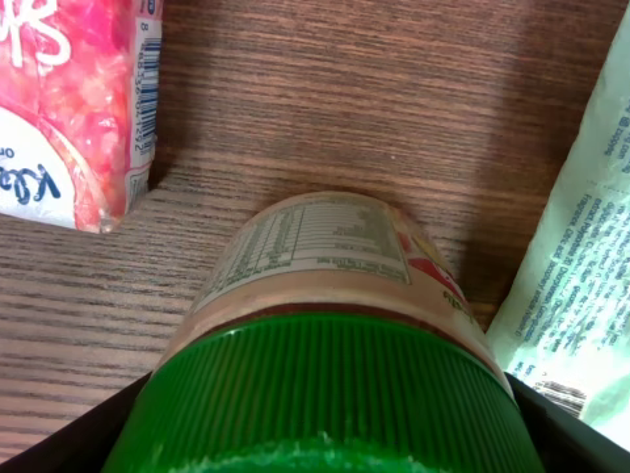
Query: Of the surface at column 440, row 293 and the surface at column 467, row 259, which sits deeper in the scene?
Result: surface at column 467, row 259
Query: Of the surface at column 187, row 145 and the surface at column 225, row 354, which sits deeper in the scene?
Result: surface at column 187, row 145
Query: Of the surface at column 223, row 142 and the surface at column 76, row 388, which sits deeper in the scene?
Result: surface at column 76, row 388
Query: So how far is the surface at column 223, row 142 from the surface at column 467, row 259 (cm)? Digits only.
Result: 7.6
